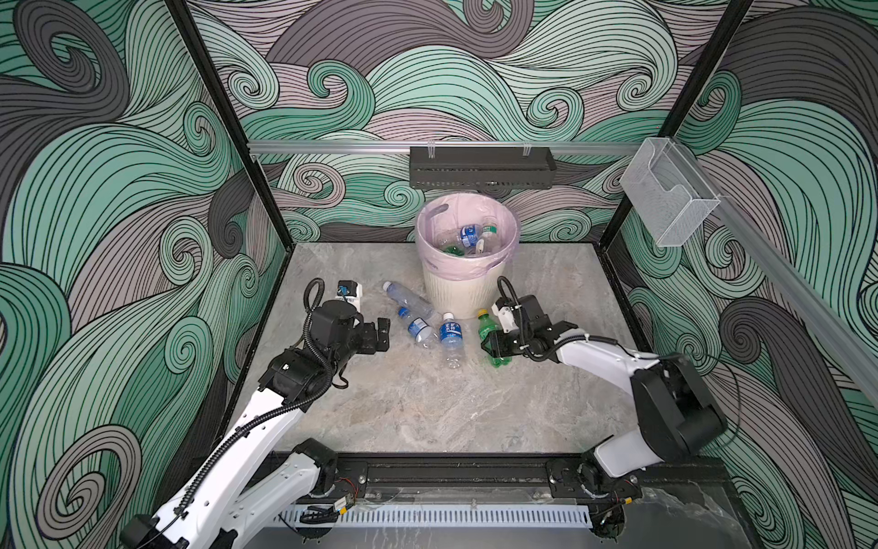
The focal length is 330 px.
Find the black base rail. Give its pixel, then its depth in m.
(351, 475), 0.759 m
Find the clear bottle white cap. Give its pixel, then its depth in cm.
(405, 298), 102.5 cm
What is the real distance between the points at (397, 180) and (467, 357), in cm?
59.4
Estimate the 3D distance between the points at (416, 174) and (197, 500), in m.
0.767
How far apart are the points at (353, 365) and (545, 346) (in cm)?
53.5
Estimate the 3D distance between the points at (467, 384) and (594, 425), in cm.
32.6
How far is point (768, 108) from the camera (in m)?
0.674
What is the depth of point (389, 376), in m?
0.915
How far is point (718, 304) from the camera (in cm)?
79.3
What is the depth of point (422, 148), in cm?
95.4
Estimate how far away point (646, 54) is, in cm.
79.7
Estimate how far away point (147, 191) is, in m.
0.658
